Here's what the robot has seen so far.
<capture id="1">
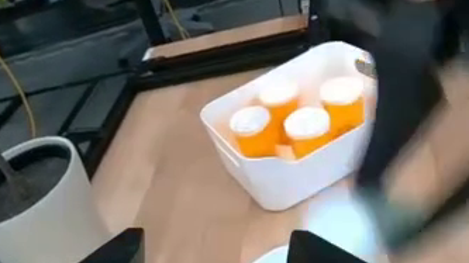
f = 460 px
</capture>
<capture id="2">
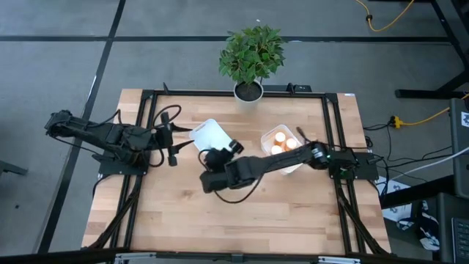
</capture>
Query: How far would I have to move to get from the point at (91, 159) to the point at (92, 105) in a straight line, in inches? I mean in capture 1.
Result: 88.6
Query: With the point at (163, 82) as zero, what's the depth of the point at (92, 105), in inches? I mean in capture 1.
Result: 78.2
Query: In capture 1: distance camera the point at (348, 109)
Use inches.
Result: 19.8
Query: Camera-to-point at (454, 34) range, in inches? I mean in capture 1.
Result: 7.3
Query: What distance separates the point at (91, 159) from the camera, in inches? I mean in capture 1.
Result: 25.7
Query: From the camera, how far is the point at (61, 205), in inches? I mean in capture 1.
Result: 15.6
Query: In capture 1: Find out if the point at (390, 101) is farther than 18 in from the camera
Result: nope
